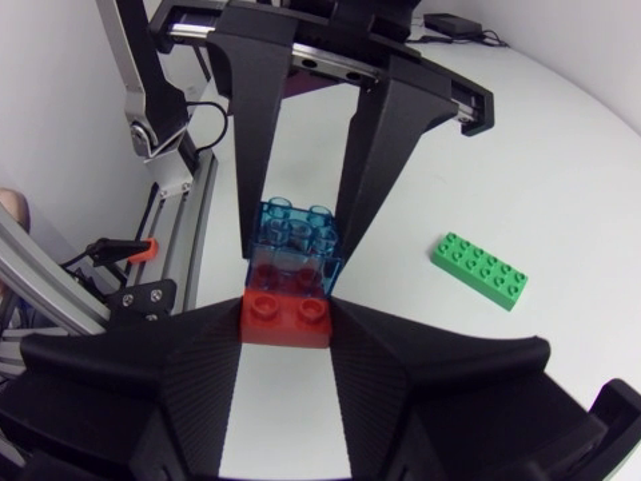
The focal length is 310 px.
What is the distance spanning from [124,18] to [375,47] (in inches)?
12.96

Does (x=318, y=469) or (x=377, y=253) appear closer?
(x=318, y=469)

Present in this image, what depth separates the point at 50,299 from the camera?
5.41 inches

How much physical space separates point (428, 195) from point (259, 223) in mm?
289

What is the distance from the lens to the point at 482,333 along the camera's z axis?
0.231 m

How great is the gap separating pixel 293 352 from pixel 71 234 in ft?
4.593

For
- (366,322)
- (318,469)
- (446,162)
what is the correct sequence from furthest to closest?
(446,162) > (318,469) > (366,322)

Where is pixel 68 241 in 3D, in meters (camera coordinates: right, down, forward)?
(-1.154, 0.020, 1.051)

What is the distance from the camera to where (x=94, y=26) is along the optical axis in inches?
43.73

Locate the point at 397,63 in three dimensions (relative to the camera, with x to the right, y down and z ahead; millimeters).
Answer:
(31, -67, 101)

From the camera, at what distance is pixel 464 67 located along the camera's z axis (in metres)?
0.598

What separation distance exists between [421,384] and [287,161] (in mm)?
447

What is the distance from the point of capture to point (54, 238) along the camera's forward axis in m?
0.963

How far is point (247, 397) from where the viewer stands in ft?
0.770

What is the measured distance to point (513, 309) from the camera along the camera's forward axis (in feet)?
0.774

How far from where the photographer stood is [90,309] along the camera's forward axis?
178 mm

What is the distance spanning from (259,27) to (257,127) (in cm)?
4.0

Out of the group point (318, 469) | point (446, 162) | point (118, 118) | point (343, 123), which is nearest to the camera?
point (318, 469)

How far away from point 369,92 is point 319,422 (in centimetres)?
23.0

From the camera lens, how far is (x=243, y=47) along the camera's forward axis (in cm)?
8.4

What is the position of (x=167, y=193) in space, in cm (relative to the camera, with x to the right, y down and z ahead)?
(-21.9, -6.7, 39.4)

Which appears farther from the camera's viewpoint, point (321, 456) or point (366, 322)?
point (321, 456)

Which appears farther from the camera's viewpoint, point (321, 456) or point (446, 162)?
point (446, 162)
